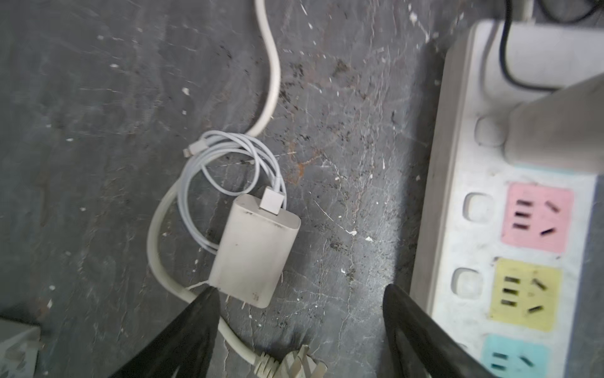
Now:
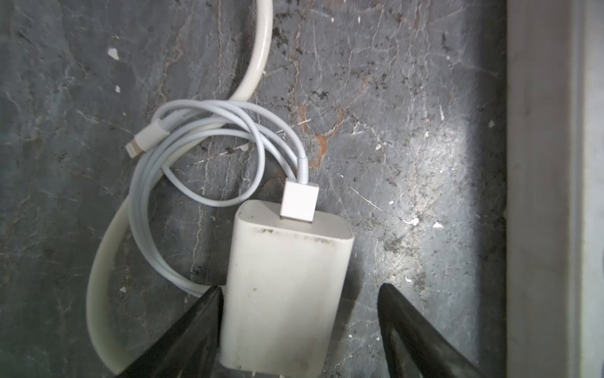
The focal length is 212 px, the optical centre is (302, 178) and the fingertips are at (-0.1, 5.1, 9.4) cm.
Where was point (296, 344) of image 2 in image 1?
[254, 283]
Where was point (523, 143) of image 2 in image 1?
[429, 195]
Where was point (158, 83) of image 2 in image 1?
[208, 113]
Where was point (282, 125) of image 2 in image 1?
[270, 155]
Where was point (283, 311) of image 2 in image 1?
[249, 261]
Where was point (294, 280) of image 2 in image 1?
[258, 245]
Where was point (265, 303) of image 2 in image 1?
[240, 254]
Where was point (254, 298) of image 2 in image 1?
[235, 250]
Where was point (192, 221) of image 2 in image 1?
[213, 201]
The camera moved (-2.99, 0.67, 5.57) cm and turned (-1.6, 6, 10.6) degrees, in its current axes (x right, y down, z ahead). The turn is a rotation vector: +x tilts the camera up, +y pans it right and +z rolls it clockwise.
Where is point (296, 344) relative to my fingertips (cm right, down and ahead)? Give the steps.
Same point in image 1: (254, 283)
Lens distortion: small
Corrected for the turn = (254, 283) rotated by (1.6, -6, -10.6) degrees = (251, 287)
Parallax in y = 287 − 344 = -57 px
Pixels from centre = 287 − 178 = 109 px
Depth = (focal length × move down − pixels from centre × move ahead) / parallax = (212 × 0.67 − 109 × 5.57) / (-57) = (142.04 − 607.13) / (-57) = -465.09 / (-57) = 8.2 cm
Right of the camera ≈ -0.2 cm
Down from the camera ≈ 6.0 cm
From the fingertips = (right, down, depth) − fingertips = (-0.2, 6.0, 8.2) − (-0.1, 5.1, 9.4) = (-0.1, 0.9, -1.2) cm
Between the fingers? yes
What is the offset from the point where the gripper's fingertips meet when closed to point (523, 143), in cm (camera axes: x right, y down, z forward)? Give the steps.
Same point in image 1: (429, 195)
Lens distortion: small
Corrected for the turn = (429, 195) rotated by (1.6, -6, -10.6) degrees = (401, 168)
Parallax in x = 401 − 523 = -122 px
Pixels from centre = 401 − 302 = 99 px
Depth = (focal length × move right − pixels from centre × move ahead) / parallax = (212 × (-2.99) − 99 × 5.57) / (-122) = (-633.88 − 551.43) / (-122) = -1185.31 / (-122) = 9.7 cm
Right of the camera = (x − centre x) × depth / focal length = (523 − 302) × 9.7 / 212 = 10.1 cm
Down from the camera = (y − centre y) × depth / focal length = (143 − 178) × 9.7 / 212 = -1.6 cm
From the fingertips = (right, down, depth) − fingertips = (10.1, -1.6, 9.7) − (-0.1, 5.1, 9.4) = (10.2, -6.7, 0.3) cm
Between the fingers? no
